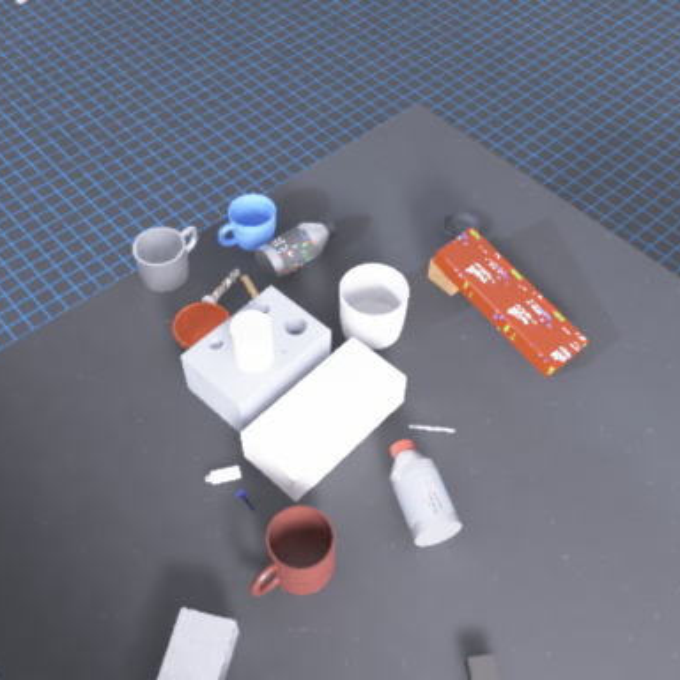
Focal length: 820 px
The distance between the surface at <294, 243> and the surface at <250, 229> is 0.073 metres.
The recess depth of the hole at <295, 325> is 0.034 metres.
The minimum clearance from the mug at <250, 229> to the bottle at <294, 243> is 0.017 metres.
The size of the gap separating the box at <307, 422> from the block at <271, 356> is 0.022 metres.
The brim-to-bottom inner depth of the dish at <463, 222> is 0.011 metres.
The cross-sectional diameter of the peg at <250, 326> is 0.051 metres.
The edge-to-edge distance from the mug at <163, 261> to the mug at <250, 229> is 0.032 metres.
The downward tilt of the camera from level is 54 degrees.
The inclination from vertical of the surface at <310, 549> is 90 degrees.
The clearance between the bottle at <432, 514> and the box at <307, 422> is 0.046 metres.
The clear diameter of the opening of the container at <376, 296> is 0.093 metres.
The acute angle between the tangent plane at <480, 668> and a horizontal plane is 2 degrees.
